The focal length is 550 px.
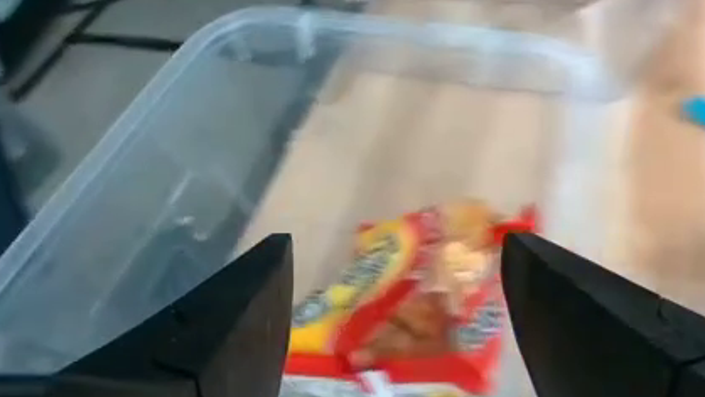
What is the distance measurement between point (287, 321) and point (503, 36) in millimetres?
166

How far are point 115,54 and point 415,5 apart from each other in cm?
193.1

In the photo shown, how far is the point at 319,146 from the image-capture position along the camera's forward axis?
0.410 m

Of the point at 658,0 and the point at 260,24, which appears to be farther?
the point at 658,0

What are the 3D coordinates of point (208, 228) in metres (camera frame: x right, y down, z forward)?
(-0.077, 0.016, 0.296)

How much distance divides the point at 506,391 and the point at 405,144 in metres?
0.179

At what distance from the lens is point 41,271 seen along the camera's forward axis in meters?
0.209

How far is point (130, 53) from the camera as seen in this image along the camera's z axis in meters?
2.084

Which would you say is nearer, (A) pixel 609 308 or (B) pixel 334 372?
(A) pixel 609 308

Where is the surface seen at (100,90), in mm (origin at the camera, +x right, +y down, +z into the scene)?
(-918, -394, 1986)

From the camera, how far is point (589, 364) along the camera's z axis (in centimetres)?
7.5

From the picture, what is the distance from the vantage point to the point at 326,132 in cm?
41.6

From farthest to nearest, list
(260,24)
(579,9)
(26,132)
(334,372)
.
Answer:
(26,132), (579,9), (260,24), (334,372)

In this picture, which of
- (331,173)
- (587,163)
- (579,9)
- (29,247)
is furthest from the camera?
(579,9)

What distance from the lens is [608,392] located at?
2.82 inches

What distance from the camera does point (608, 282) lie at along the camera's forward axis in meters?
0.081

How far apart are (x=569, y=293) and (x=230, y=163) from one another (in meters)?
0.238

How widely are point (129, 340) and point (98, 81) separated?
2.208 metres

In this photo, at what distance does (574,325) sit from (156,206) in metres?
0.216

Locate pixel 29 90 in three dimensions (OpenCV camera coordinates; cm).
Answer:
(-124.1, -41.5, 208.8)

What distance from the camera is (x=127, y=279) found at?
0.829 feet

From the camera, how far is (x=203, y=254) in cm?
30.1

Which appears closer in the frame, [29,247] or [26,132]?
[29,247]
